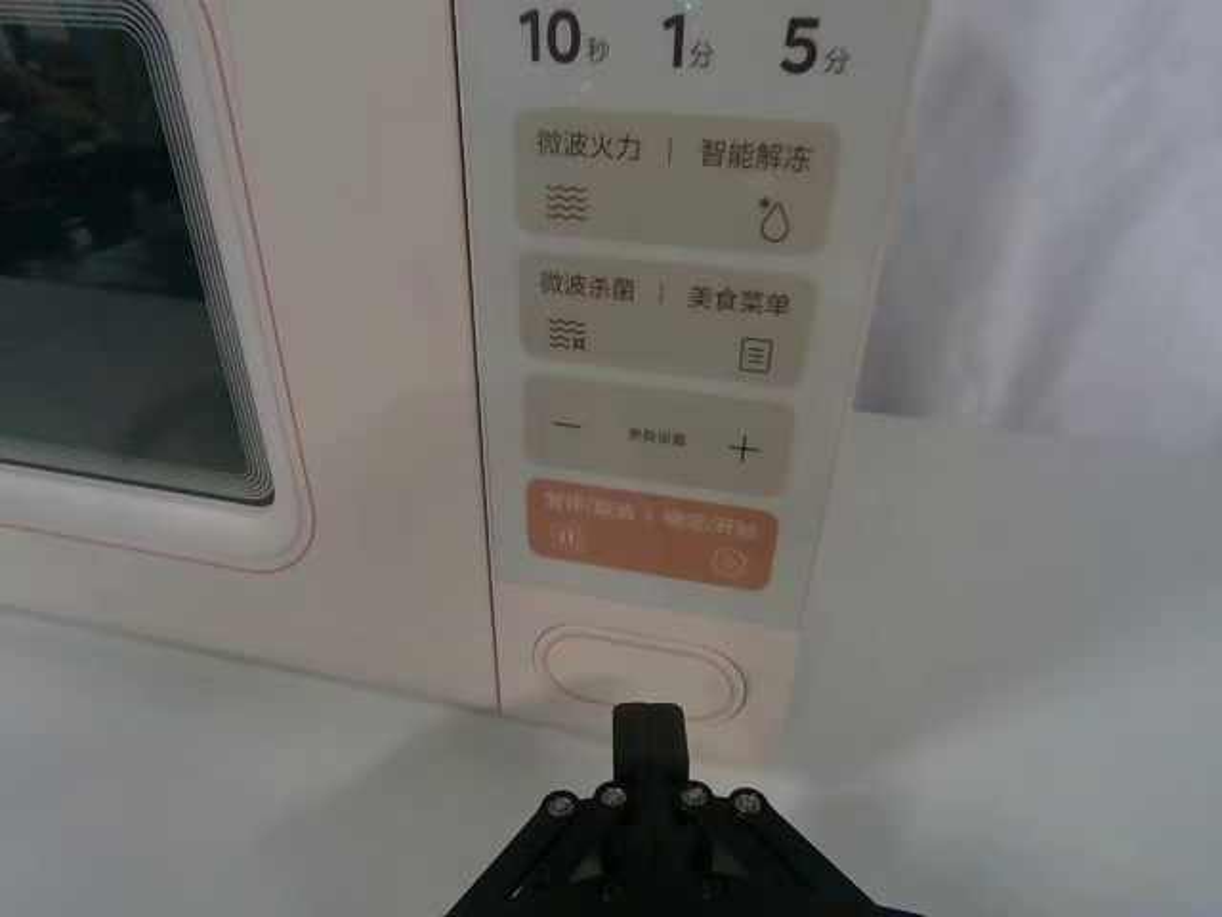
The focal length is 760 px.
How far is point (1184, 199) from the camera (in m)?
0.420
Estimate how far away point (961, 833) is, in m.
0.214
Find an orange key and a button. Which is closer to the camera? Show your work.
Orange key: pixel (650, 537), depth ~ 18.0 cm
Button: pixel (642, 675), depth ~ 20.5 cm
Compare the depths: 18.0 < 20.5
Closer: orange key
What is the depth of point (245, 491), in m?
0.211
